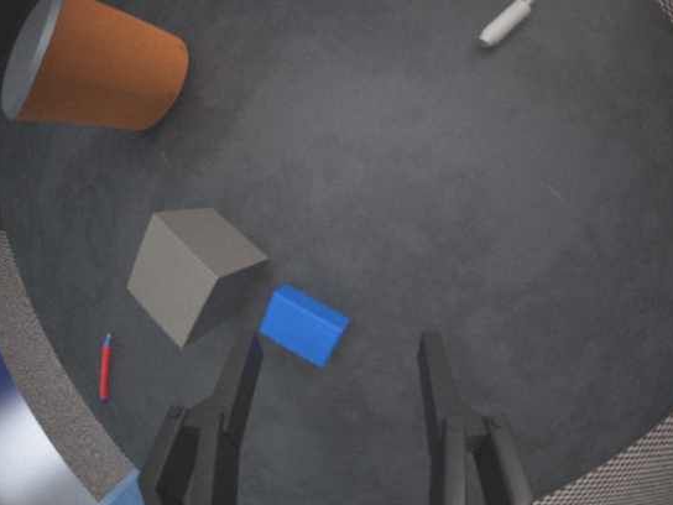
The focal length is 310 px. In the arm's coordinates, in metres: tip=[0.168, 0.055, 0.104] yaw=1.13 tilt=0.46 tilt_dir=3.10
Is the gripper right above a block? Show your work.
Block: at (303, 324)
Where the gripper would land: (359, 309)
Gap right in the picture ≈ -0.026 m
Gap up in the picture ≈ -0.004 m
Picture right, in the arm's axes = (cos(yaw), sin(yaw)) = (cos(1.13), sin(1.13)) = (0.427, 0.904)
Picture up, in the arm's axes = (-sin(yaw), cos(yaw)) = (-0.904, 0.427)
Move = gap right × picture right + gap up × picture up = -0.026 × (0.427, 0.904) + (-0.004) × (-0.904, 0.427) = (-0.007, -0.025) m
Target = tip + move = (0.168, 0.055) + (-0.007, -0.025) = (0.161, 0.030) m
Distance to move = √((-0.007)² + (-0.025)²) = 0.026 m
Lined up (within 0.02 m)? 0.026 ≥ 0.02, so no
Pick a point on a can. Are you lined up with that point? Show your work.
Can: at (109, 81)
Where the gripper would land: (359, 309)
Gap right in the picture ≈ -0.119 m
Gap up in the picture ≈ 0.136 m
Picture right, in the arm's axes = (cos(yaw), sin(yaw)) = (cos(1.13), sin(1.13)) = (0.427, 0.904)
Picture up, in the arm's axes = (-sin(yaw), cos(yaw)) = (-0.904, 0.427)
Move = gap right × picture right + gap up × picture up = -0.119 × (0.427, 0.904) + 0.136 × (-0.904, 0.427) = (-0.174, -0.050) m
Target = tip + move = (0.168, 0.055) + (-0.174, -0.050) = (-0.006, 0.005) m
Distance to move = √((-0.174)² + (-0.050)²) = 0.181 m
Lined up (within 0.02 m)? 0.181 ≥ 0.02, so no
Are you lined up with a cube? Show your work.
Cube: at (193, 271)
Where the gripper would land: (359, 309)
Gap right in the picture ≈ -0.067 m
Gap up in the picture ≈ 0.029 m
Picture right, in the arm's axes = (cos(yaw), sin(yaw)) = (cos(1.13), sin(1.13)) = (0.427, 0.904)
Picture up, in the arm's axes = (-sin(yaw), cos(yaw)) = (-0.904, 0.427)
Move = gap right × picture right + gap up × picture up = -0.067 × (0.427, 0.904) + 0.029 × (-0.904, 0.427) = (-0.055, -0.048) m
Target = tip + move = (0.168, 0.055) + (-0.055, -0.048) = (0.113, 0.007) m
Distance to move = √((-0.055)² + (-0.048)²) = 0.073 m
Lined up (within 0.02 m)? 0.073 ≥ 0.02, so no
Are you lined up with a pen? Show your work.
Pen: at (105, 370)
Where the gripper would land: (359, 309)
Gap right in the picture ≈ -0.263 m
Gap up in the picture ≈ -0.084 m
Picture right, in the arm's axes = (cos(yaw), sin(yaw)) = (cos(1.13), sin(1.13)) = (0.427, 0.904)
Picture up, in the arm's axes = (-sin(yaw), cos(yaw)) = (-0.904, 0.427)
Move = gap right × picture right + gap up × picture up = -0.263 × (0.427, 0.904) + (-0.084) × (-0.904, 0.427) = (-0.036, -0.274) m
Target = tip + move = (0.168, 0.055) + (-0.036, -0.274) = (0.132, -0.219) m
Distance to move = √((-0.036)² + (-0.274)²) = 0.276 m
Lined up (within 0.02 m)? 0.276 ≥ 0.02, so no
